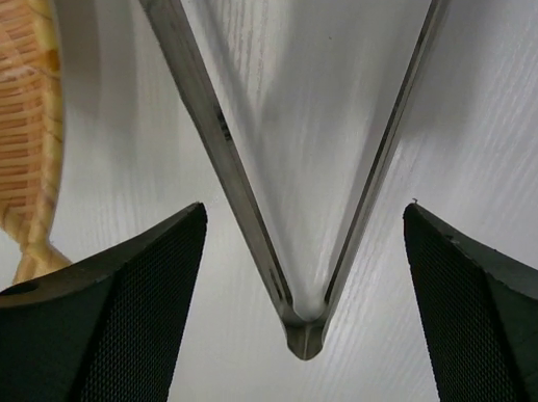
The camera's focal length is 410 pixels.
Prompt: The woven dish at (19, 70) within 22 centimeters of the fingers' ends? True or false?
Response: True

